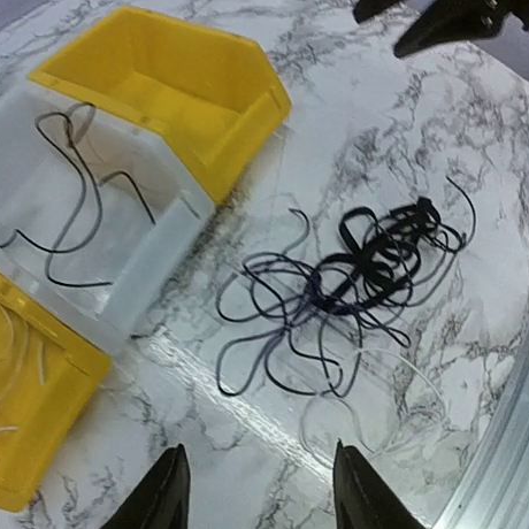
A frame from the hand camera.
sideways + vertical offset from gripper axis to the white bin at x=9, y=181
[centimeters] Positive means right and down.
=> (-20.5, -3.7)
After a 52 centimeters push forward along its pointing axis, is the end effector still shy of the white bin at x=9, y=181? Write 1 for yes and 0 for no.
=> 0
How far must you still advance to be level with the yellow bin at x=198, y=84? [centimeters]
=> 30.1
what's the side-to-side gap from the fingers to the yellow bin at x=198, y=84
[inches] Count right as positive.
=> -2.2
